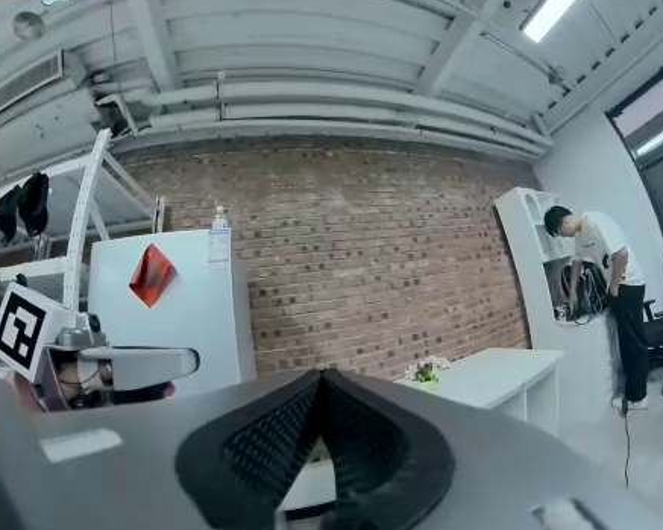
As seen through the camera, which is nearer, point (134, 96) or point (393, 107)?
point (134, 96)

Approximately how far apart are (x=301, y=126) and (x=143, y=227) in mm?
1313

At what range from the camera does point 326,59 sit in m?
1.324

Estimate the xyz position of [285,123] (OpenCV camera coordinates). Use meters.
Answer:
(-0.306, -0.963, 1.390)

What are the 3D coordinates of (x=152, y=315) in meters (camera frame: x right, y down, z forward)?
(-0.541, 0.156, 0.579)

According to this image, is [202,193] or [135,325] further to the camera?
[202,193]

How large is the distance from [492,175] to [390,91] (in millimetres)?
1439

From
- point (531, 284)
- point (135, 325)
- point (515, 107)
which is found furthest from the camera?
point (515, 107)

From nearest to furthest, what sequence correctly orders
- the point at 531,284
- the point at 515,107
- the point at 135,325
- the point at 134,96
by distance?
the point at 135,325 → the point at 134,96 → the point at 531,284 → the point at 515,107

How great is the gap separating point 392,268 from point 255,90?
139.1 cm

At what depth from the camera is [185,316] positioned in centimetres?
60.0

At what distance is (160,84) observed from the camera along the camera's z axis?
3.310ft

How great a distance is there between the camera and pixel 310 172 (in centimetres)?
151.9

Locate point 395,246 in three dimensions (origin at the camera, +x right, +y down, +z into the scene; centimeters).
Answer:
(42.8, -12.1, 150.6)

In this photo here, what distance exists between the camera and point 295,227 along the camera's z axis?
1.393 meters

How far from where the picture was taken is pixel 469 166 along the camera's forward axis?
1925mm

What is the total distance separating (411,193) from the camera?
1.660 m

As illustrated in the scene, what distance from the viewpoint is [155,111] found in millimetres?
1123

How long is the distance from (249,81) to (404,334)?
6.896 ft

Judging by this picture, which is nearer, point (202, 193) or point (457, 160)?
point (202, 193)

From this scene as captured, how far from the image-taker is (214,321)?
616 millimetres

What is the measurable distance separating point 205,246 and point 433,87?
1909 millimetres

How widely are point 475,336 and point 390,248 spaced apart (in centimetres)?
90.2
